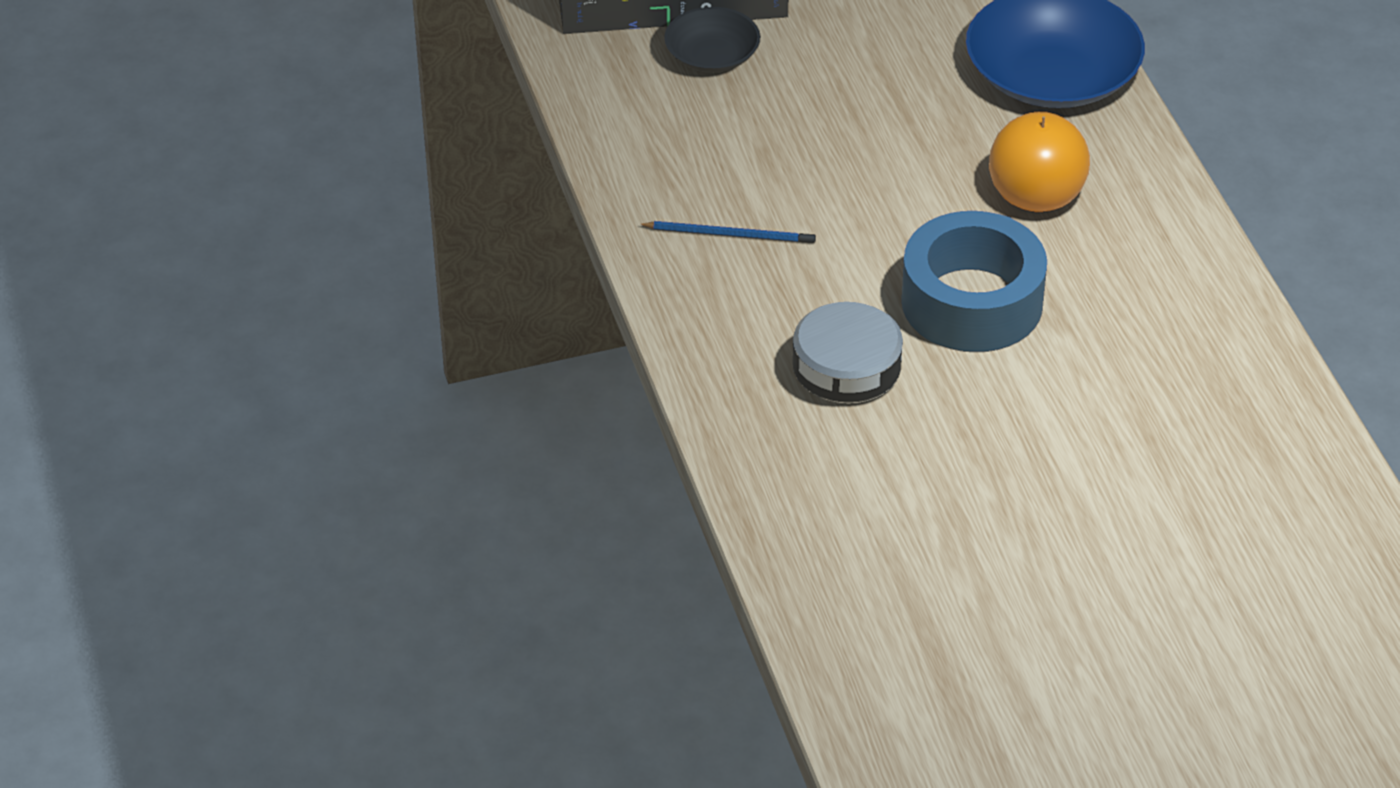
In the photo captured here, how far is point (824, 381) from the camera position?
2.496 metres

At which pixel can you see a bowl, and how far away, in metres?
(712, 39), 2.815 metres

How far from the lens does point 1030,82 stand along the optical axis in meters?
2.773

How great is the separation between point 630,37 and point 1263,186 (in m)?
1.274

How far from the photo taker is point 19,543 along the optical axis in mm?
3473

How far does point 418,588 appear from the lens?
134.90 inches

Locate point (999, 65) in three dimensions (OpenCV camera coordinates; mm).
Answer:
(257, -282, 2785)

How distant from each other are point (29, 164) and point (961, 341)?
1.707m

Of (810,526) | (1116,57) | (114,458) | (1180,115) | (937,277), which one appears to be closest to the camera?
(810,526)

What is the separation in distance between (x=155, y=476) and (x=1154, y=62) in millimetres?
1351

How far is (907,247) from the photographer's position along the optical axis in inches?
100.99

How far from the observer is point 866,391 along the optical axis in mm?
2500

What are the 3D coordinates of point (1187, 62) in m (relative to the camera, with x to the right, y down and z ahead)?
(0.604, -0.411, 4.026)

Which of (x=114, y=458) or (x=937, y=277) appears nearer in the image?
(x=937, y=277)

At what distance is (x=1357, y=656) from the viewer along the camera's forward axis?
2.333 m

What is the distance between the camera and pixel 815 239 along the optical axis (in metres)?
2.635

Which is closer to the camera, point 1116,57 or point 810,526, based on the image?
point 810,526

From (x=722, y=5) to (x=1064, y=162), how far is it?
0.377 m
